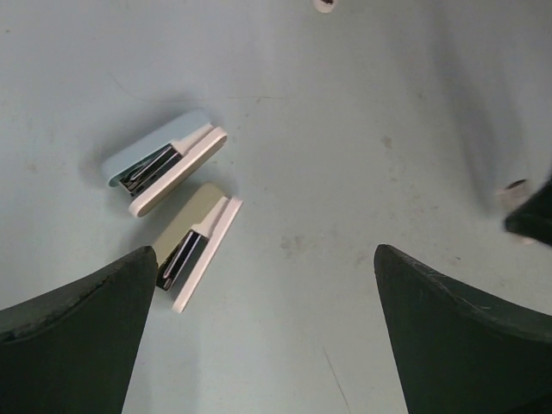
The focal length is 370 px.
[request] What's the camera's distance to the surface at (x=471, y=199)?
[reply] ~15.3 inches
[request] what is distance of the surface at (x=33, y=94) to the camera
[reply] ~12.4 inches
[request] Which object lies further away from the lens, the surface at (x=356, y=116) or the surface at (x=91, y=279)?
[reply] The surface at (x=356, y=116)
